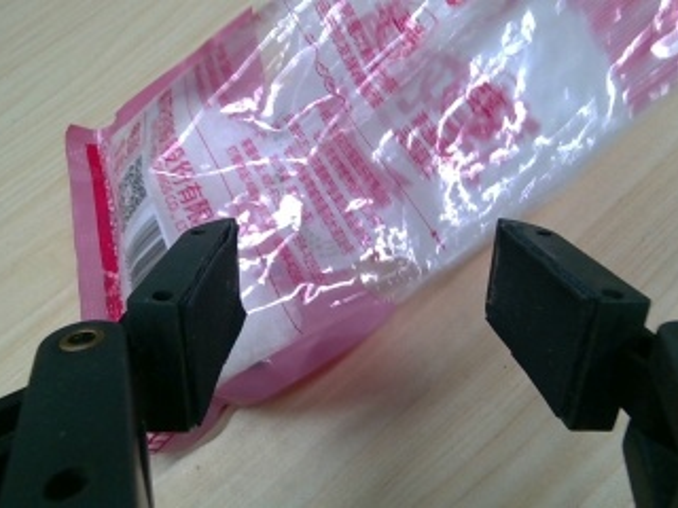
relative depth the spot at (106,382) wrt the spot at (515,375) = -8 centimeters
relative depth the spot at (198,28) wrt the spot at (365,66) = 10 centimeters
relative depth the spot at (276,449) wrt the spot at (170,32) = -12 centimeters
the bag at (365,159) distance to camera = 14 centimeters
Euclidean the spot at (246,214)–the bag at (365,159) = 4 centimeters
